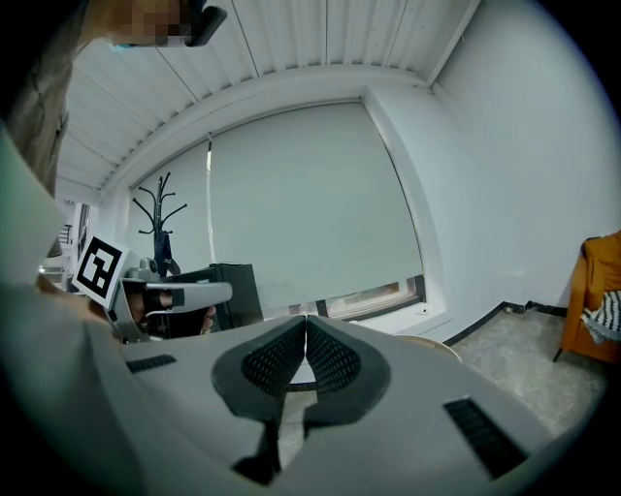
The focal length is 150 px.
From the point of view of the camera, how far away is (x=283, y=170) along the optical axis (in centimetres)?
117.5

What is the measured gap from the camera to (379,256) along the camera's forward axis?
1066 millimetres

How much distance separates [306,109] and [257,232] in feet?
4.58

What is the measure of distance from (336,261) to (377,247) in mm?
344

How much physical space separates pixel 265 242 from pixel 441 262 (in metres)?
1.34

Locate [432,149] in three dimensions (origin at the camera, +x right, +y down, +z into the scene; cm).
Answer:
(105.8, -83.3, 90.3)

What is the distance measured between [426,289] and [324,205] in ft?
3.67

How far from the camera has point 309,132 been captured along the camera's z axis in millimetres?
1195

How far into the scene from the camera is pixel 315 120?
1203mm

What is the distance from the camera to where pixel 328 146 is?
116.8cm

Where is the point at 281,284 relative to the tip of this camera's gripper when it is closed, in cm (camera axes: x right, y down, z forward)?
(-20.4, 24.2, 99.5)

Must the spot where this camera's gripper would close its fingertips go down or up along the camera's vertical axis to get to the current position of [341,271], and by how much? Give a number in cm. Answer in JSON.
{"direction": "down", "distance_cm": 13.9}

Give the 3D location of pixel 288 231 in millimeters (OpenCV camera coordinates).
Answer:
(-160, -119, 1130)

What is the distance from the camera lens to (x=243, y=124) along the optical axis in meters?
1.26

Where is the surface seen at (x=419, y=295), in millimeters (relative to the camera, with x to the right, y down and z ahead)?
(1008, 455, 1118)

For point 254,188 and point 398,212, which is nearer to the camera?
point 398,212

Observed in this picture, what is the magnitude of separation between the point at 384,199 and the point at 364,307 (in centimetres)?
97.7

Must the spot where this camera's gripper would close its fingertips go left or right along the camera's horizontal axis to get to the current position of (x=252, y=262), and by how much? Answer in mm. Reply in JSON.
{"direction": "left", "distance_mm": 446}

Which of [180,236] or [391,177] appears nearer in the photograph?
[391,177]

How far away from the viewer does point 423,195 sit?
35.46 inches

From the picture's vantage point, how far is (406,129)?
3.053 feet

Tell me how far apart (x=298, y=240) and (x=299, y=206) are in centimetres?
27.2

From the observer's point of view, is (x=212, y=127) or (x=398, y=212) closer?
(x=398, y=212)

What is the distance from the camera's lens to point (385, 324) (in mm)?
962

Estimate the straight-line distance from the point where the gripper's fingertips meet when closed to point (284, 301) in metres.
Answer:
1.07
